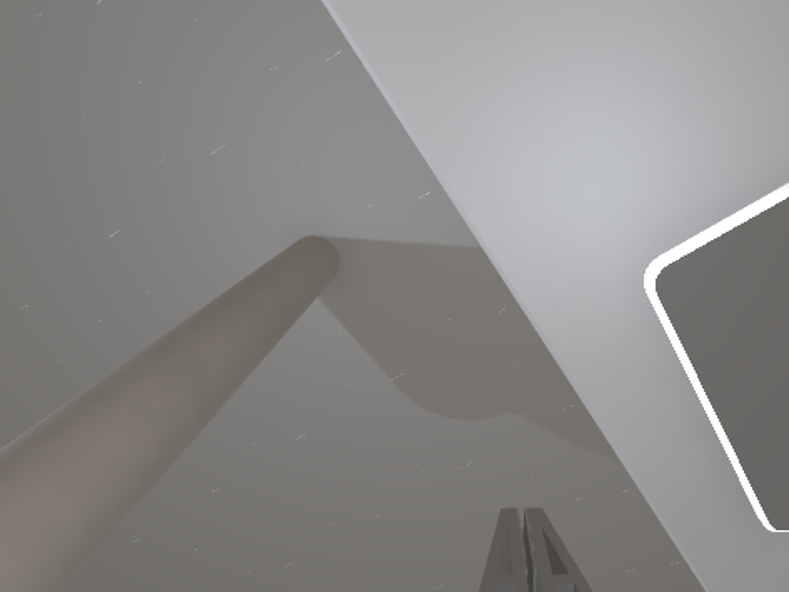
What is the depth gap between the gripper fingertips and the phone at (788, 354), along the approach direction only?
10.4 cm
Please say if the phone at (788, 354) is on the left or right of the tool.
Right
